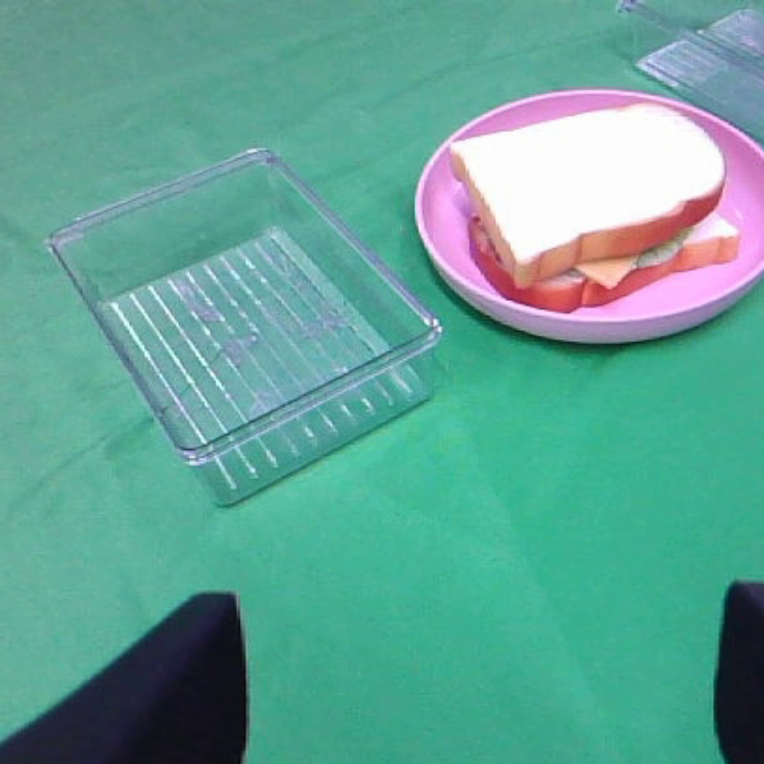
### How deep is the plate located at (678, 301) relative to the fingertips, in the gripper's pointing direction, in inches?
15.2 inches

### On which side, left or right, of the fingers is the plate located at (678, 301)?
right

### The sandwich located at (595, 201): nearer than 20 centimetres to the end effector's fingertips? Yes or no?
no

